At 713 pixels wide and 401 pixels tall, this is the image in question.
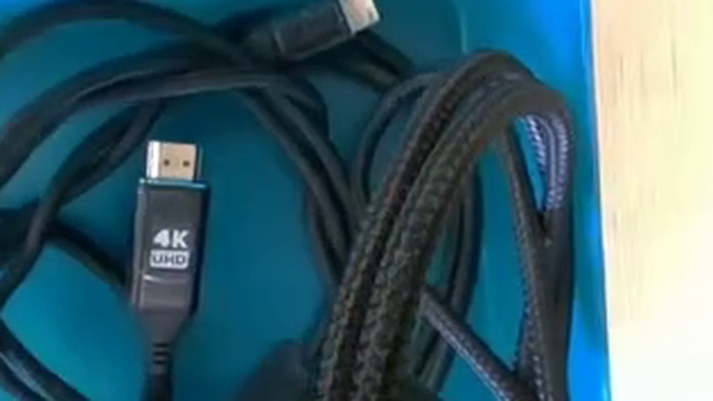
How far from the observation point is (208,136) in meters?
0.205

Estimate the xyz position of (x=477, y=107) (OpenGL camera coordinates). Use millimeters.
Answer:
(15, 12, -98)

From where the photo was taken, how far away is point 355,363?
82mm

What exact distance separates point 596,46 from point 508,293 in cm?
7.0

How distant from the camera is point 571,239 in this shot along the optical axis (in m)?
0.138

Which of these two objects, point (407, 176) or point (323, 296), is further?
point (323, 296)

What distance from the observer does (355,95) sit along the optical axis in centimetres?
20.4

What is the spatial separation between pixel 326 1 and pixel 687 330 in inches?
5.37

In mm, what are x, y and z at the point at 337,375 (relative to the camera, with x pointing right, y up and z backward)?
(-2, -20, -81)

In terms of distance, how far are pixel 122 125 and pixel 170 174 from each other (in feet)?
0.073

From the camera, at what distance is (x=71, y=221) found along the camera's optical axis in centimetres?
20.2

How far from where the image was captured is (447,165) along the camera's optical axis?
9.3 cm

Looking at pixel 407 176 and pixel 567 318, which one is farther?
pixel 567 318

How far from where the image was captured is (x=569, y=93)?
0.144 metres

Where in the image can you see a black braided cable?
[409, 194]

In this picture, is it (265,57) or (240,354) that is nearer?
(265,57)

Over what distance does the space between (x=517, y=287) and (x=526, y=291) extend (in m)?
0.075

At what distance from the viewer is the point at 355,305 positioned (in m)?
0.085
